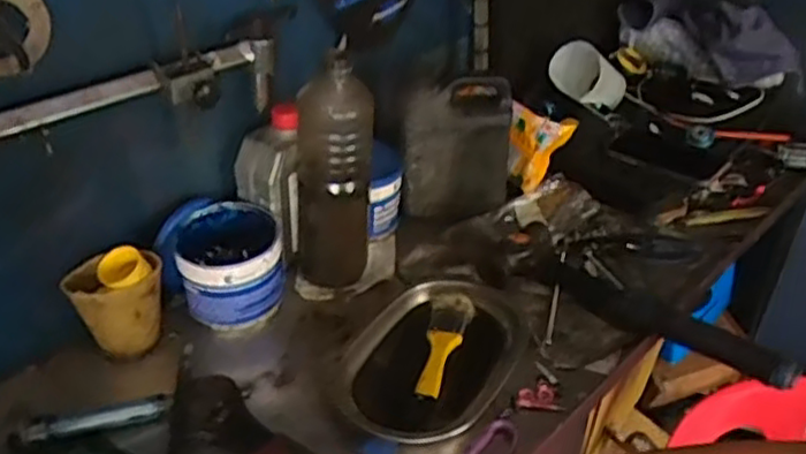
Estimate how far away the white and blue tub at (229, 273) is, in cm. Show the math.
Edge pixels: (229, 201), (229, 330)
True size ≈ 13.5 cm
Apparent size = 330 - 201 = 129 px
Focal length ≈ 760 px
Distance = focal length · true size / apparent size = 760 · 13.5 / 129 = 79.5 cm
